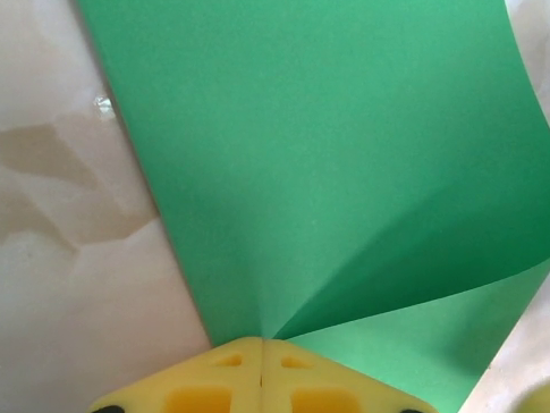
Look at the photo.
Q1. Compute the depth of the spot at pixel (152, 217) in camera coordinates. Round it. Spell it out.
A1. eight centimetres

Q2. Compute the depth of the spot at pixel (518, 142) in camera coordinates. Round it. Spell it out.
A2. thirteen centimetres

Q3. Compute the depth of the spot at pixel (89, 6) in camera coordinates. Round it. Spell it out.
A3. six centimetres

